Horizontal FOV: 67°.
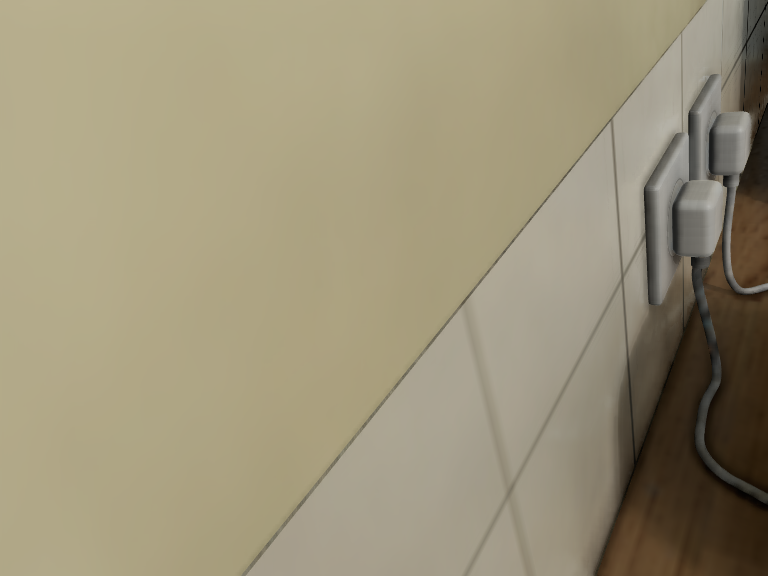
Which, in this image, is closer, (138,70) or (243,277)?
(138,70)

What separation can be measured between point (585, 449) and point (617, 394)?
55 millimetres

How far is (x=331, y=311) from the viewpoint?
0.433ft

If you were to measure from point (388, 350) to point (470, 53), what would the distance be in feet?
0.291

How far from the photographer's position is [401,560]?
166 millimetres

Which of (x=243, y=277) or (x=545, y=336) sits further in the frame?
(x=545, y=336)

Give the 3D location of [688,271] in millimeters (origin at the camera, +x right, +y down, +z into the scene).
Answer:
(249, -13, 478)

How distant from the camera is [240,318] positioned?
0.365 ft

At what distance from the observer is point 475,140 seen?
176mm

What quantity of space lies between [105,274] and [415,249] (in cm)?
8.5

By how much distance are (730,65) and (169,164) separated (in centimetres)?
59.5

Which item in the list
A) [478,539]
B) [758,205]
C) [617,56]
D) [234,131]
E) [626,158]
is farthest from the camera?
[758,205]

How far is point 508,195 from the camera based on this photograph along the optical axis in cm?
19.8

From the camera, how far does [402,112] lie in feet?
0.477

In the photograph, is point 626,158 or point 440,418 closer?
point 440,418

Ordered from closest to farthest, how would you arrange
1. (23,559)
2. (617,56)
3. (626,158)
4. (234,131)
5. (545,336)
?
(23,559) → (234,131) → (545,336) → (617,56) → (626,158)

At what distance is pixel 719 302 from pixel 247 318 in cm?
50.8

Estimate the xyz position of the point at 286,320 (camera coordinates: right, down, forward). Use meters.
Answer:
(-0.020, 0.007, 0.121)

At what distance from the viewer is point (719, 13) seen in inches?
18.36

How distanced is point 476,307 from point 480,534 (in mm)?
84

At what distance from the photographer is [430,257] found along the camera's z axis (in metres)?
0.163

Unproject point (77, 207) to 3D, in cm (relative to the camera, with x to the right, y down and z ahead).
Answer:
(-4.5, -1.2, 8.5)

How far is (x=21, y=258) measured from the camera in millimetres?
80
